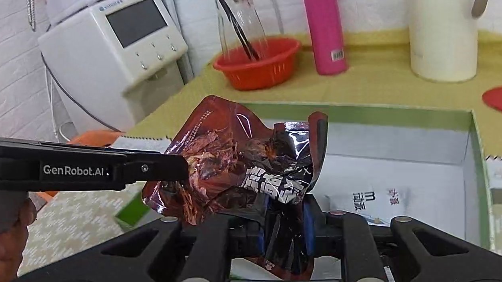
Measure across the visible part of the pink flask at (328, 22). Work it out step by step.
Actual span ≈ 6.2 cm
Endpoints: (308, 26), (340, 21)
Span in the image = √((340 - 308)² + (26 - 21)²) = 32 px
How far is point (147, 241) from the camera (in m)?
0.075
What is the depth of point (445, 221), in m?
0.229
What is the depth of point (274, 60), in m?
0.532
